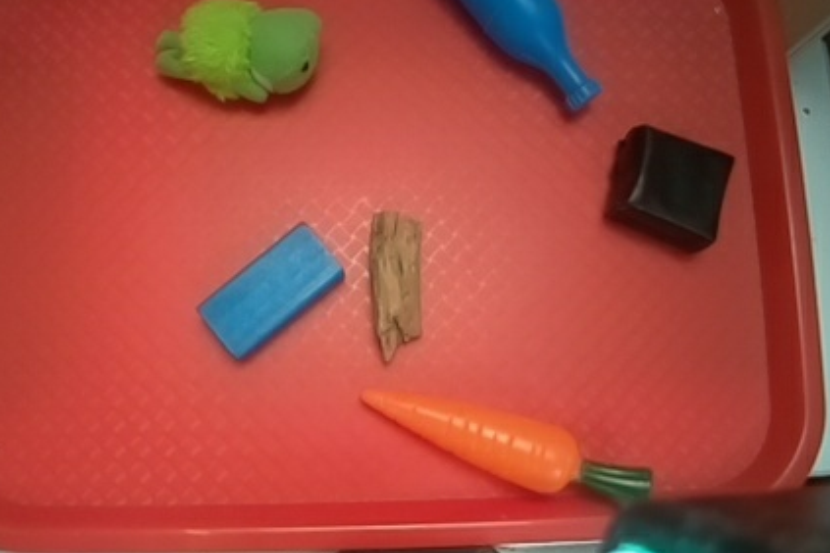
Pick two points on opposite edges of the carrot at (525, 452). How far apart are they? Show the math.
Actual size ≈ 12.3 cm
Edges: (379, 413), (650, 487)
Apparent size = sqrt((650 - 379)^2 + (487 - 413)^2) = 281 px
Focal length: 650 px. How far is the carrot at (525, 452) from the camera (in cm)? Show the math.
Distance = focal length * actual size / apparent size = 650 * 12.3 / 281 = 28.5 cm
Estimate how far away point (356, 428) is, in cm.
29.2
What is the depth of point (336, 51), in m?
0.305
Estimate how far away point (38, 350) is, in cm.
29.0
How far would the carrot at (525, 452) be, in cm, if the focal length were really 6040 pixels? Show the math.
Distance = focal length * actual size / apparent size = 6040 * 12.3 / 281 = 264.4 cm
